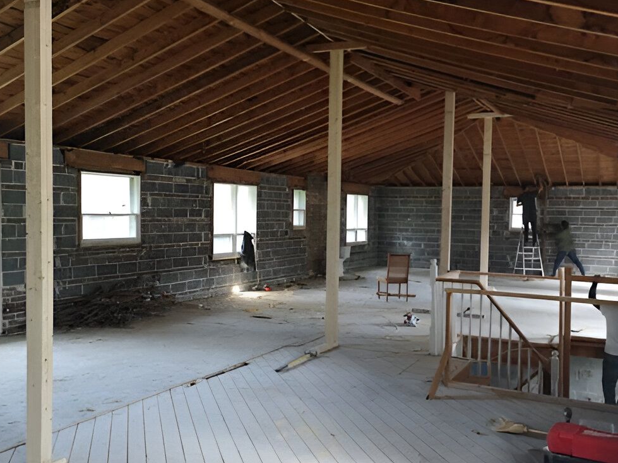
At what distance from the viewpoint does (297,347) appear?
6985 mm

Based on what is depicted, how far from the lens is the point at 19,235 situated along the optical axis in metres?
7.66

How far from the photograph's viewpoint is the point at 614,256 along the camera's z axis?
47.4ft

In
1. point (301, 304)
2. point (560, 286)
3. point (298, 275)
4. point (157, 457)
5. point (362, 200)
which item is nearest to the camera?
point (157, 457)

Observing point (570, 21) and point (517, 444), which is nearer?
point (570, 21)

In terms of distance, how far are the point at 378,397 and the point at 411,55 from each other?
3515 mm

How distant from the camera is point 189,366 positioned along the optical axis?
6.16 meters

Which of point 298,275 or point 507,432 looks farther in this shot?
point 298,275

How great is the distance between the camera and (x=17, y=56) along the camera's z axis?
20.4 ft

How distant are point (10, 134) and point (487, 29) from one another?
6.11m

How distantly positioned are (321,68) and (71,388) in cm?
504

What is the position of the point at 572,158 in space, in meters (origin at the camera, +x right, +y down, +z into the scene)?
(6.35, -1.78, 13.68)

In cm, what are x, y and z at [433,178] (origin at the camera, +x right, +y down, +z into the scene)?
(368, -158, 1699)

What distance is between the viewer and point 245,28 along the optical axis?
6.37 metres

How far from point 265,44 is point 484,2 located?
13.7ft

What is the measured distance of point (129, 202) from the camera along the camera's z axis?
958 centimetres

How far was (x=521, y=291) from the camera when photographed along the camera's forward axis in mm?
12467

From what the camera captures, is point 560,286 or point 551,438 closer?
point 551,438

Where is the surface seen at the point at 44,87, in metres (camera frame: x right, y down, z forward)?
(-1.58, -0.86, 3.58)

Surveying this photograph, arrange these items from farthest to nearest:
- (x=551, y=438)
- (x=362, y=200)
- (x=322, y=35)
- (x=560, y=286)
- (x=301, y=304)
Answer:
1. (x=362, y=200)
2. (x=301, y=304)
3. (x=322, y=35)
4. (x=560, y=286)
5. (x=551, y=438)

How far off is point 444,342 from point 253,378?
237 cm

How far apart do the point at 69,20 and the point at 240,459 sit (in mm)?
4499

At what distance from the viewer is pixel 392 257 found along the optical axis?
11.5 meters
